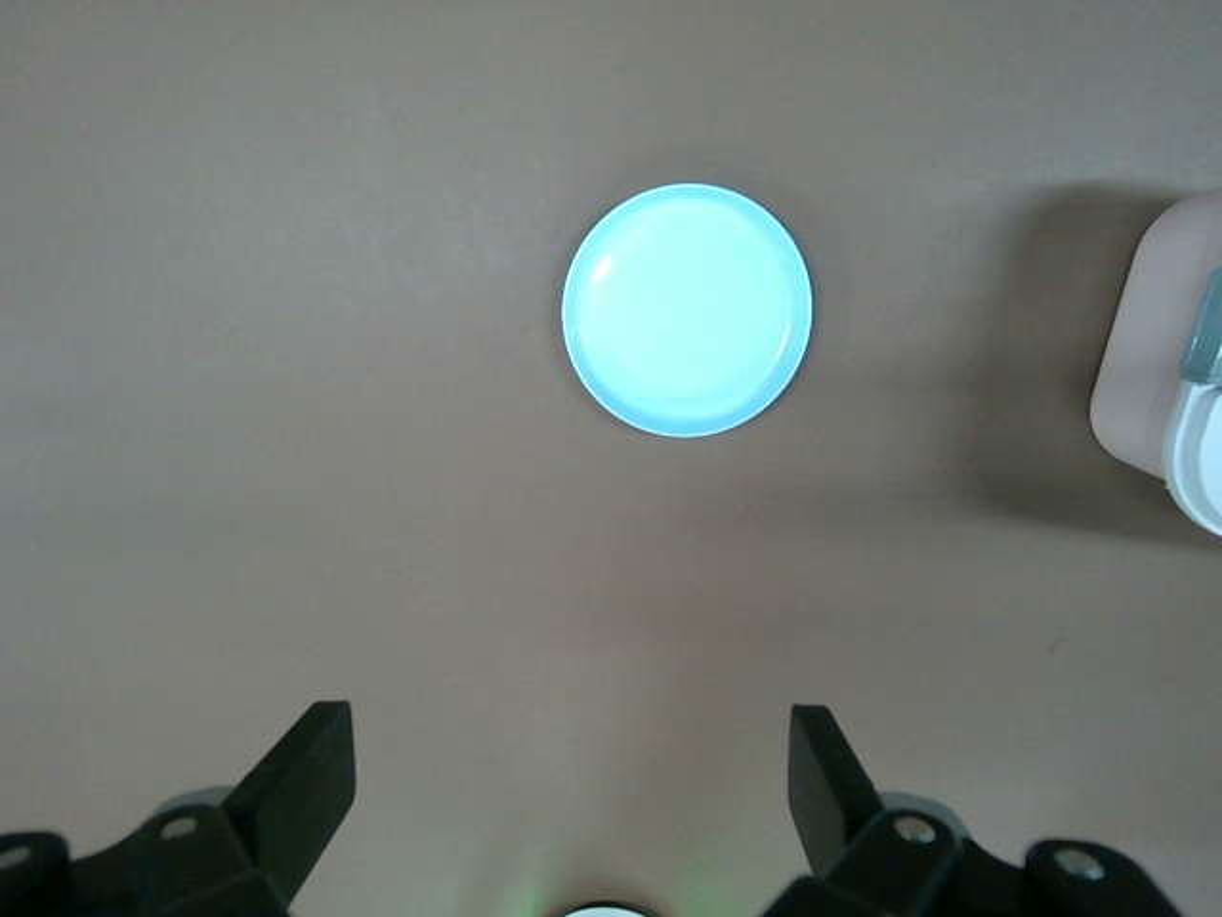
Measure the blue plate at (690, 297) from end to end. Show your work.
Actual size ≈ 18.6 cm
Edges: (598, 399), (776, 221)
Size in the image = √((776 − 598)² + (399 − 221)²) = 252 px
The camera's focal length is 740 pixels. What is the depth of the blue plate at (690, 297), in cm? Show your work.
Depth = focal length × actual size / size in the image = 740 × 18.6 / 252 = 54.6 cm
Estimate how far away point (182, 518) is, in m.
0.634
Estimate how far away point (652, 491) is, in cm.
60.4
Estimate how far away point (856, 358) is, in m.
0.571
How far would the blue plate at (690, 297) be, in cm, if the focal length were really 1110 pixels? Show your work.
Depth = focal length × actual size / size in the image = 1110 × 18.6 / 252 = 81.9 cm
